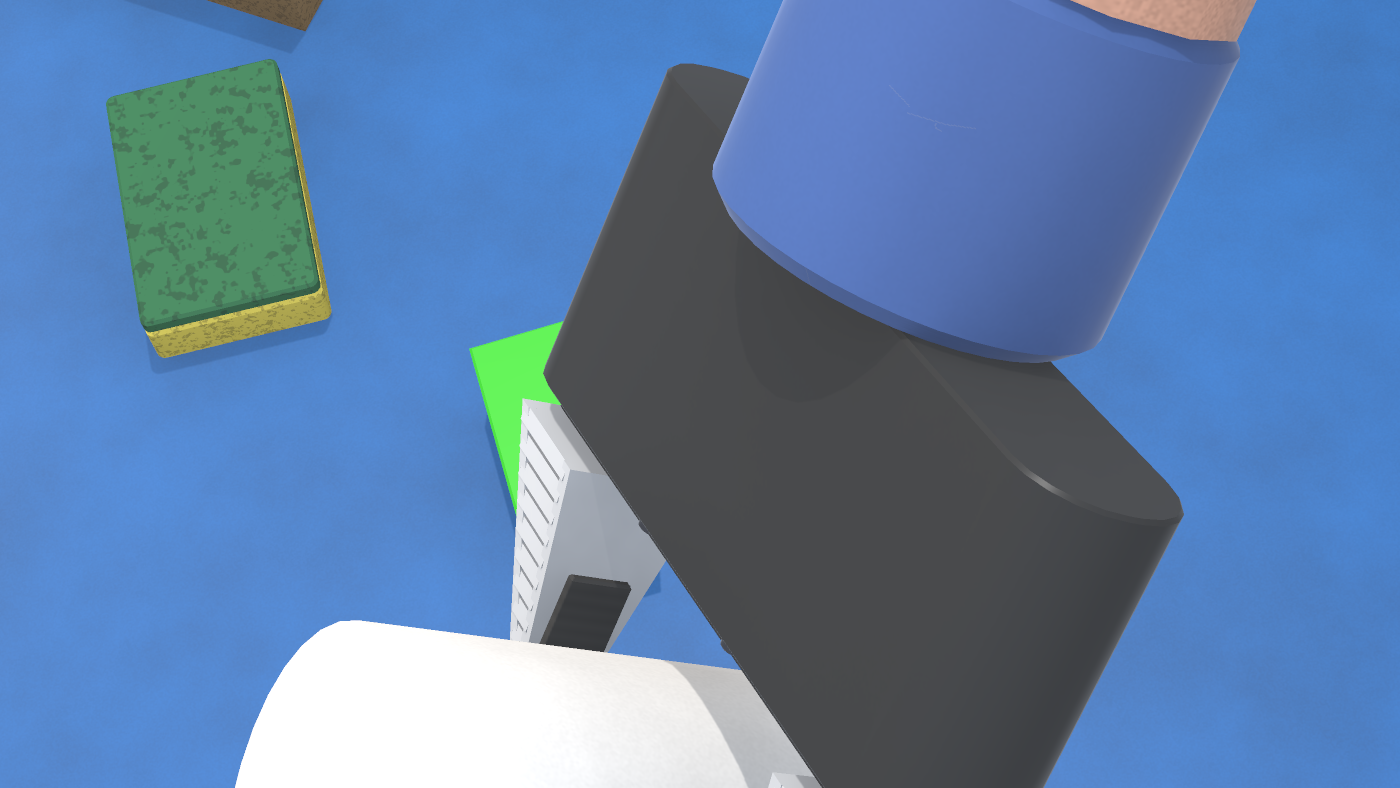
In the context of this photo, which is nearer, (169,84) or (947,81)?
(947,81)

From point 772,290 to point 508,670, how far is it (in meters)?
0.071

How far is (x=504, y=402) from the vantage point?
0.900 metres

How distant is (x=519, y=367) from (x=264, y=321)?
0.099 metres

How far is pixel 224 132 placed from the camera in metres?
0.970

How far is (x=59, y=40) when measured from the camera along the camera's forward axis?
1.022 meters

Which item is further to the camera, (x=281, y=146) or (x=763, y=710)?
(x=281, y=146)

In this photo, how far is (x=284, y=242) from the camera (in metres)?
0.949

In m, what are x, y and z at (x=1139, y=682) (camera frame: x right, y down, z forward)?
(0.130, 0.085, 0.884)

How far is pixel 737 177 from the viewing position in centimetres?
42.9

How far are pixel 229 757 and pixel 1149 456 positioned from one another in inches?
11.56

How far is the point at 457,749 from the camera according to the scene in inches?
17.30

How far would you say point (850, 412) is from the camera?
0.426 metres

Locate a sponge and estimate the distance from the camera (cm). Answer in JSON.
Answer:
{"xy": [217, 209], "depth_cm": 95.7}

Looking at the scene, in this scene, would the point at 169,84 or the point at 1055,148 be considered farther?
the point at 169,84

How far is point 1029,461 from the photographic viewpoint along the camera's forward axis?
393 millimetres

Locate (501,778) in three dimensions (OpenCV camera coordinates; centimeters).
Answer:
(-2.9, 5.7, 44.0)
